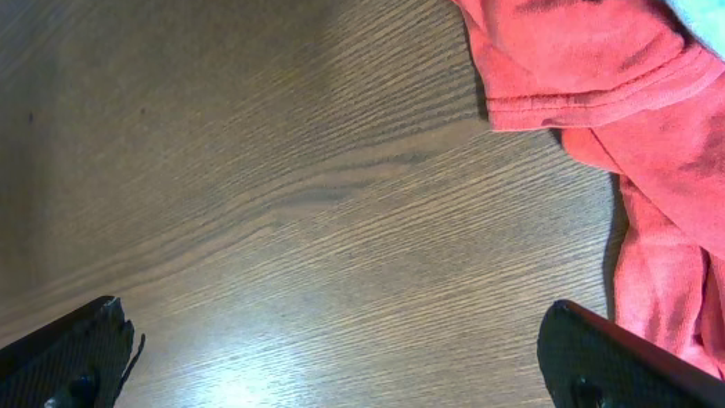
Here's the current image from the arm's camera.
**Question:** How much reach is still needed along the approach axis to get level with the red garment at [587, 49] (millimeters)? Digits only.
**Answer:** 105

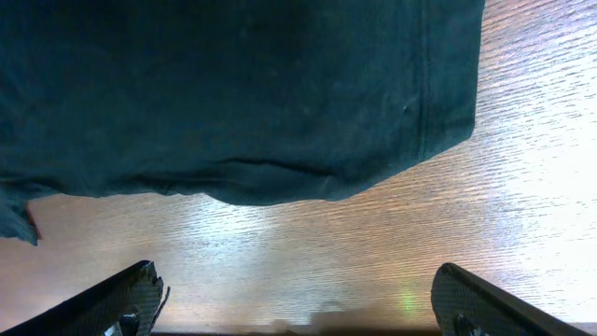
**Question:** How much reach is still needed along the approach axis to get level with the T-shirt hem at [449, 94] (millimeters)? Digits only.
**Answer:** 70

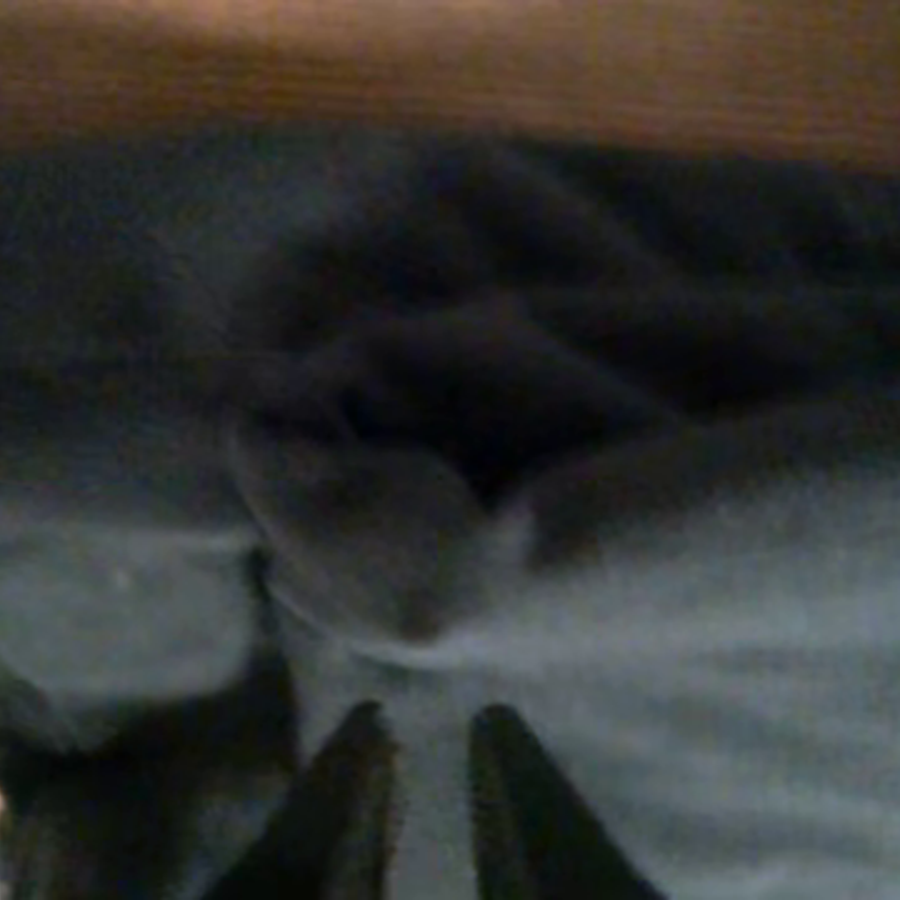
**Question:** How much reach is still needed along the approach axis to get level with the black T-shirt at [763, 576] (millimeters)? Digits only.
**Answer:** 24

